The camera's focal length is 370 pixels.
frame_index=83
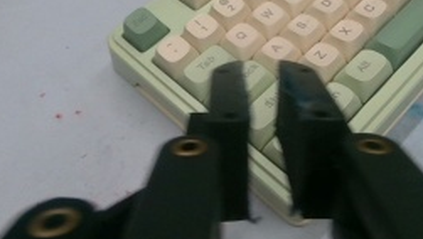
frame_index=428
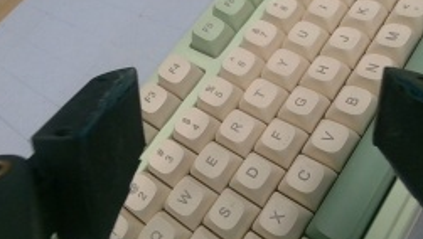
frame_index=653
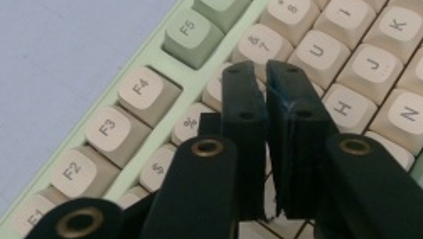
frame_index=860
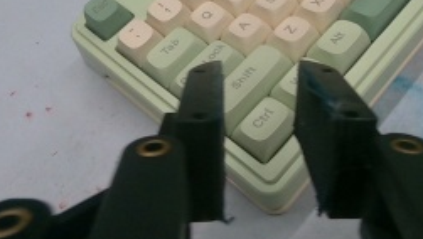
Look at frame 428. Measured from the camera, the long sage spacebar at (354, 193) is 13.2 centimeters away.
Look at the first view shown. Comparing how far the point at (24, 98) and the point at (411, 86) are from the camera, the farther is the point at (24, 98).
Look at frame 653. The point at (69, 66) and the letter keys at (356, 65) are 14.8 centimeters apart.
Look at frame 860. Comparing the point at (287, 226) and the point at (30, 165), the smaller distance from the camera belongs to the point at (287, 226).
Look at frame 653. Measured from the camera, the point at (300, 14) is 13.3 centimeters away.
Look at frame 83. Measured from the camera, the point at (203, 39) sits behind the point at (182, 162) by 10.6 centimeters.
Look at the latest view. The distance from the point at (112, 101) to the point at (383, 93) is 13.8 centimeters.
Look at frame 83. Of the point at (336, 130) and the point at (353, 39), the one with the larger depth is the point at (353, 39).
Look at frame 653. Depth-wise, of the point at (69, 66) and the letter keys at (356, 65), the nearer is the letter keys at (356, 65).
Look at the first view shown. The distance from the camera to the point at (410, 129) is 16.7 centimeters.
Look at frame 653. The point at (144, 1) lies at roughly 20.3 centimeters from the camera.
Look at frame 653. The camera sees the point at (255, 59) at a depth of 13.1 centimeters.
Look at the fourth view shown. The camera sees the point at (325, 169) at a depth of 8.5 centimeters.
